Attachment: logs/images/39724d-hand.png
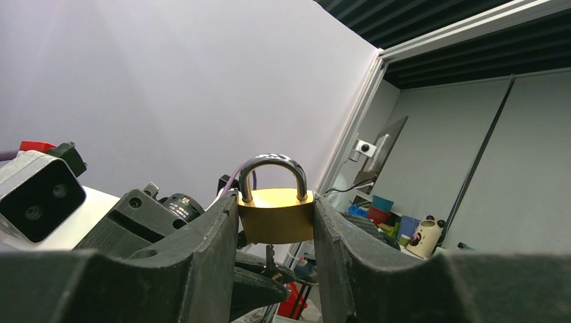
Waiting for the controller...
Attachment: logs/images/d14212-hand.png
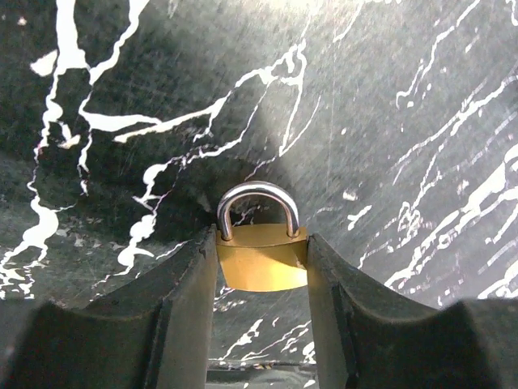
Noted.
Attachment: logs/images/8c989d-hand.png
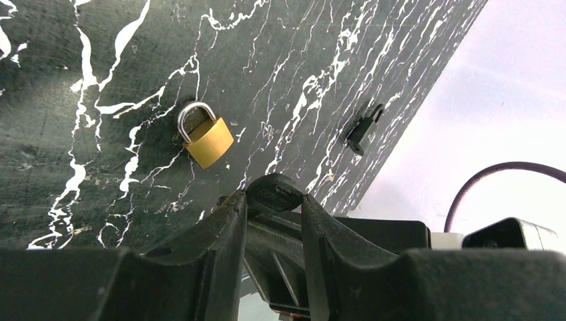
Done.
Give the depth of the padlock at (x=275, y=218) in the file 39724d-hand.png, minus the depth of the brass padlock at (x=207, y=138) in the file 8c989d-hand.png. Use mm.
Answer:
-95 millimetres
